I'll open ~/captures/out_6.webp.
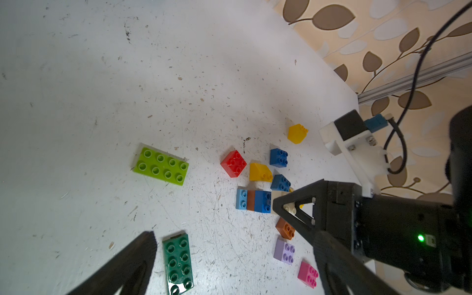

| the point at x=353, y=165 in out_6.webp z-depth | 17.2 cm. |
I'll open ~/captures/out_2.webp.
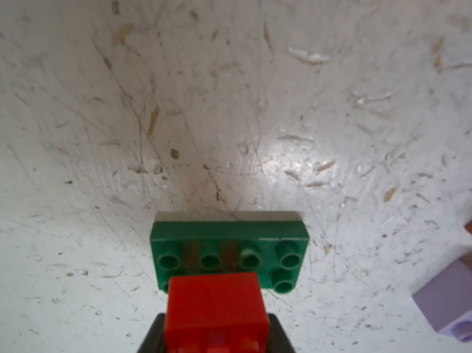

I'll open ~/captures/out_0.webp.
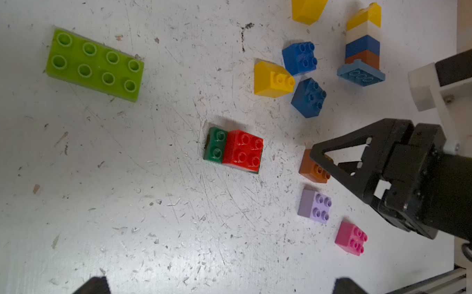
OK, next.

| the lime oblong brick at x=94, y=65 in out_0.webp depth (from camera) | 17.2 cm. |
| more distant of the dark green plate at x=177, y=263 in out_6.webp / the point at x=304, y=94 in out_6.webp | The point at x=304, y=94 in out_6.webp. |
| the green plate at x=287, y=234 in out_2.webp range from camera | 9.9 cm. |
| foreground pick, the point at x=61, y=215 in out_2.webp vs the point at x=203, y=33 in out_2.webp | The point at x=203, y=33 in out_2.webp. |
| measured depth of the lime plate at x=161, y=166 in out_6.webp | 21.7 cm. |
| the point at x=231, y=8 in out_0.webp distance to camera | 25.5 cm. |
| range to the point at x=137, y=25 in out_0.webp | 20.1 cm. |
